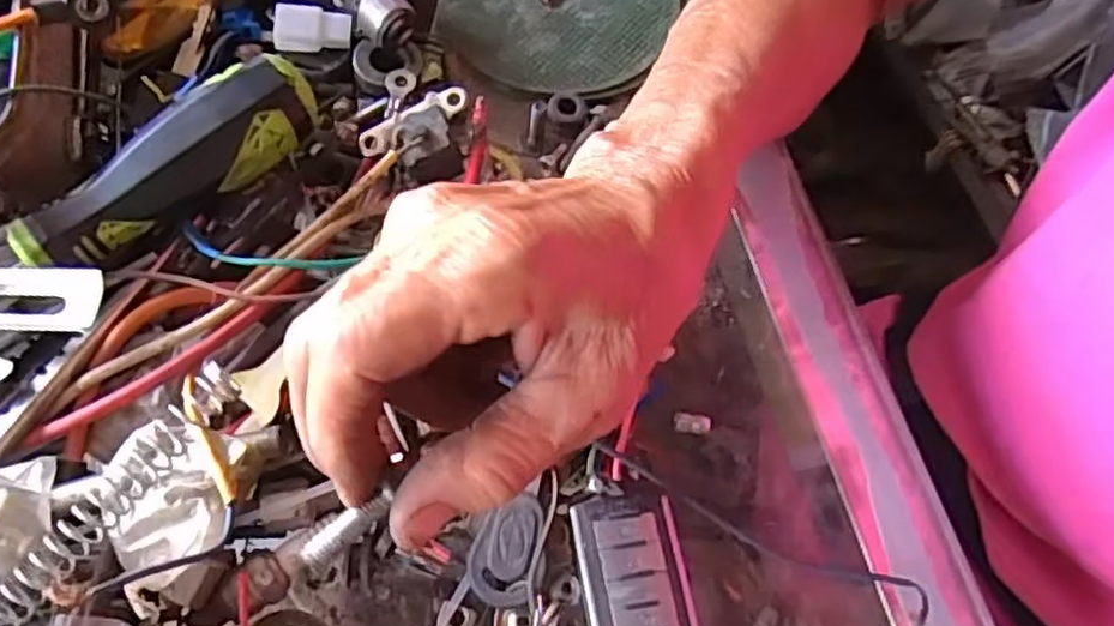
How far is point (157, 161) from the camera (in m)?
0.256
